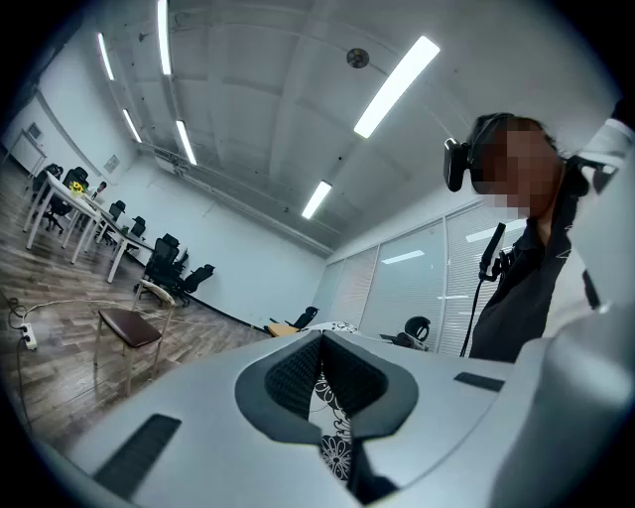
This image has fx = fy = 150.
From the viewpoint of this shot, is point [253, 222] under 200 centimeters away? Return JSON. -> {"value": false}
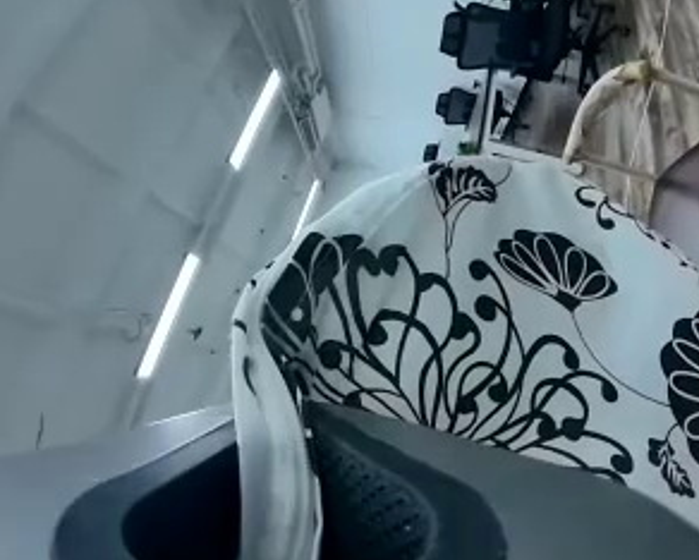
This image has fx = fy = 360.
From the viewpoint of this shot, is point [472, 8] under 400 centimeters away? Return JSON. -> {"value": true}
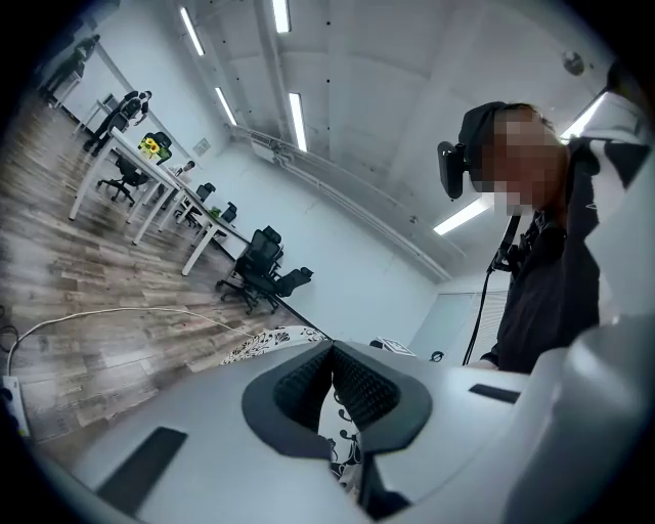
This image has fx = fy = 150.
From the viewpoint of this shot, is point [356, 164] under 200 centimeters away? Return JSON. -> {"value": false}
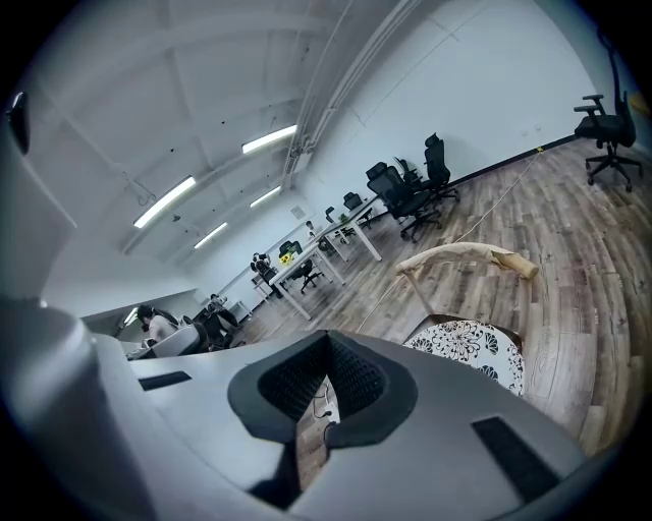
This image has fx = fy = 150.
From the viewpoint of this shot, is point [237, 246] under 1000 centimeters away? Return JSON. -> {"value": true}
